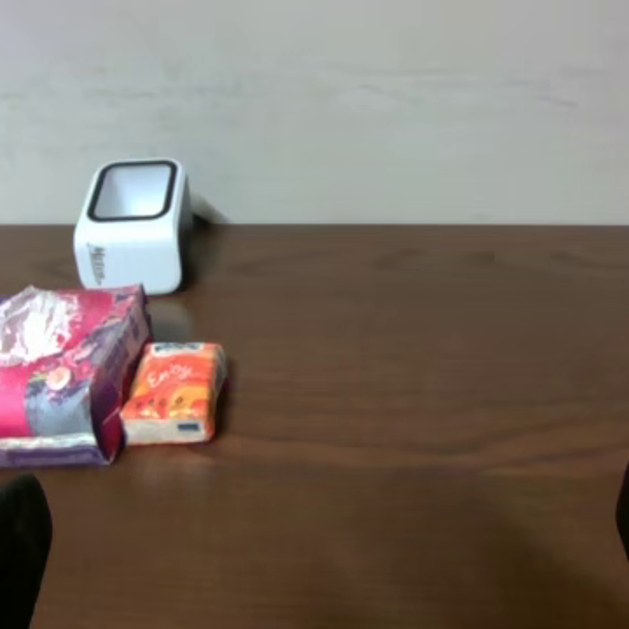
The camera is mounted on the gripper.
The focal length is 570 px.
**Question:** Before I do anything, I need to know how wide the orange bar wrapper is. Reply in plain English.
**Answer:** About 51mm, judging by the image.

